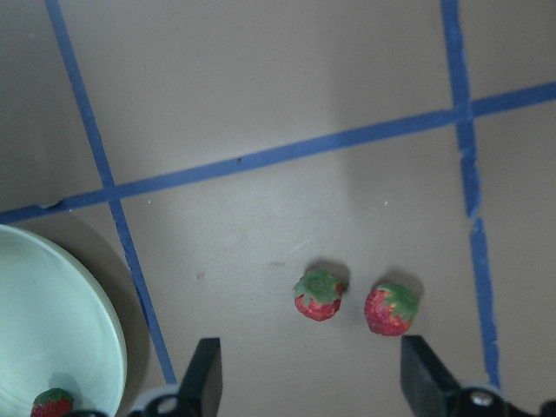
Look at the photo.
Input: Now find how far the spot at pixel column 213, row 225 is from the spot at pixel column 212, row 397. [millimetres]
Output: 160
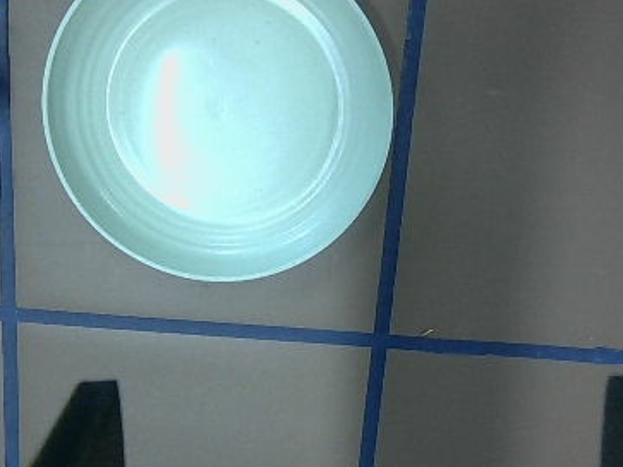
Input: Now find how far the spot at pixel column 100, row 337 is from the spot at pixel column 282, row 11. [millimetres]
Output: 238
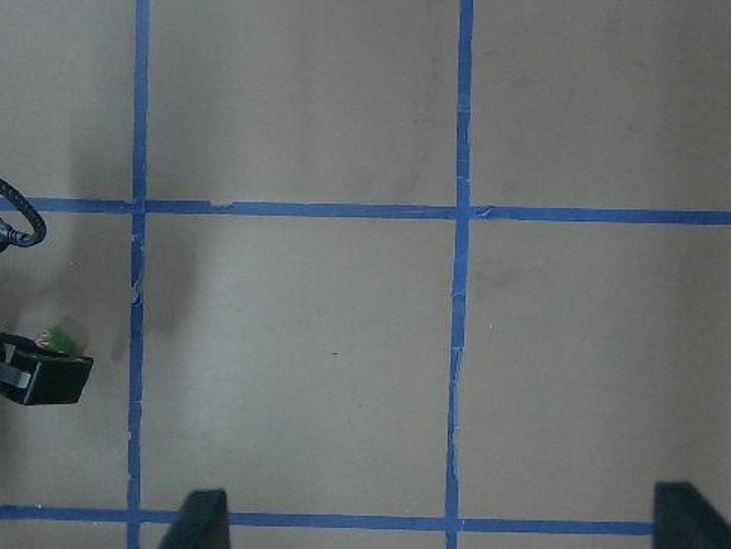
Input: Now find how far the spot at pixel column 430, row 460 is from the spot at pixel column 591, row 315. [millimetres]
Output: 165
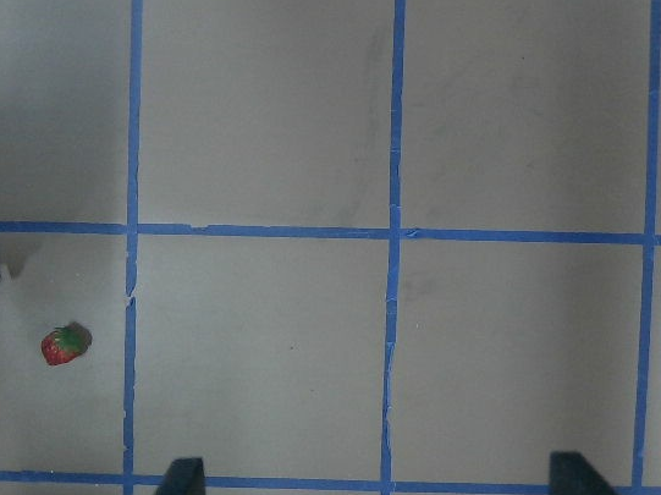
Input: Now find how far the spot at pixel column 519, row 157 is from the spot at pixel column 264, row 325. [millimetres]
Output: 285
